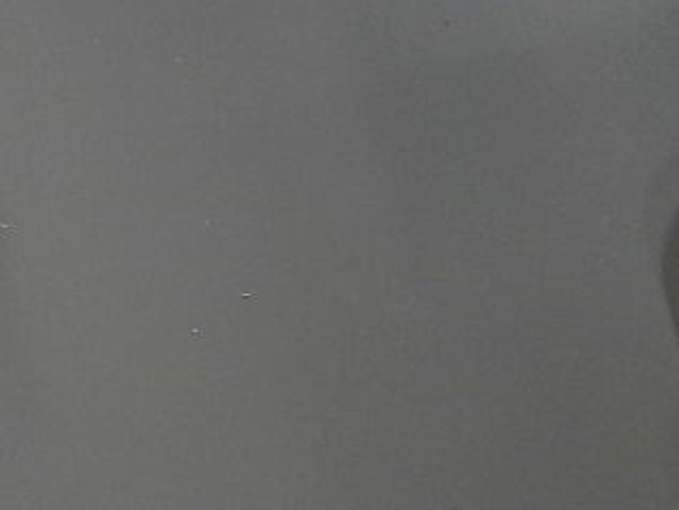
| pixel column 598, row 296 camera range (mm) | 369 |
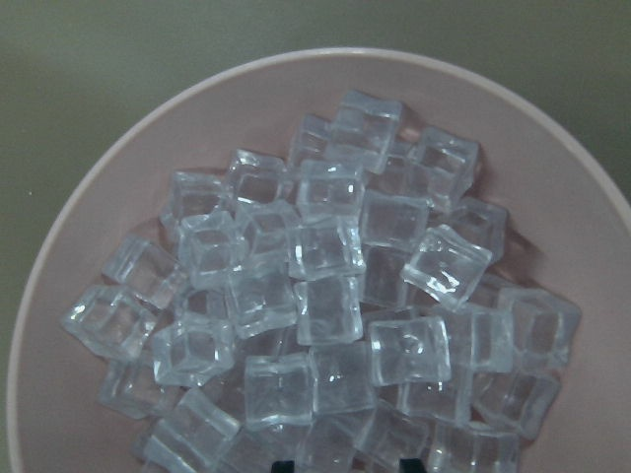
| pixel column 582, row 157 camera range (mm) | 134 |
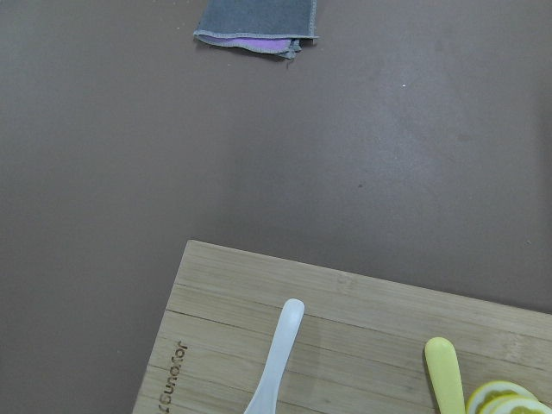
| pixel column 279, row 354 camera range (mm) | 299 |
